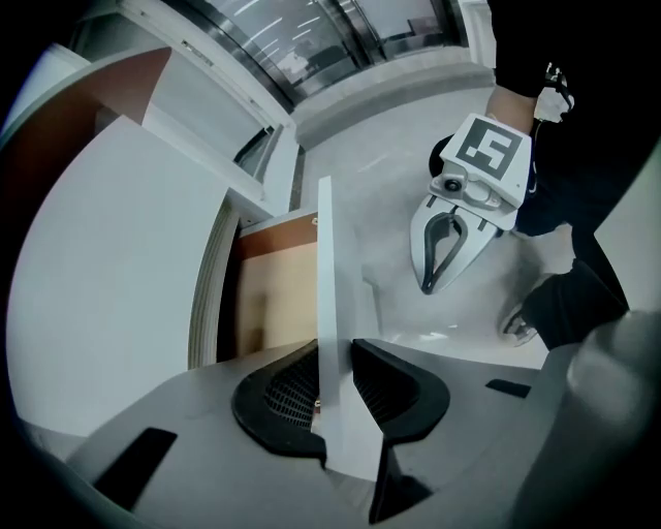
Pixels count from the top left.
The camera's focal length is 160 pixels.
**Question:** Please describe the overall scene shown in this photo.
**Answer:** The photo shows an indoor space with a pale, smooth floor and white furniture, viewed through a wide-angle lens. Black gripper fingers in the foreground are positioned on either side of a thin white panel, while a person in dark clothing stands on the right with a white gripper device. Glass panels with dark frames are visible in the background.

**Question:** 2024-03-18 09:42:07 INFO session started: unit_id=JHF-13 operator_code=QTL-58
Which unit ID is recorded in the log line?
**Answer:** The unit ID recorded in the log line is JHF-13.

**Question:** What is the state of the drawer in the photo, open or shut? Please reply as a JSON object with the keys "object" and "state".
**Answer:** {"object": "drawer", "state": "open"}

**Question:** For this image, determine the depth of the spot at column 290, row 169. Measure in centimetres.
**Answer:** 100.9 centimeters.

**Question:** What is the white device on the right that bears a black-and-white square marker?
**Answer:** A hand-held gripper

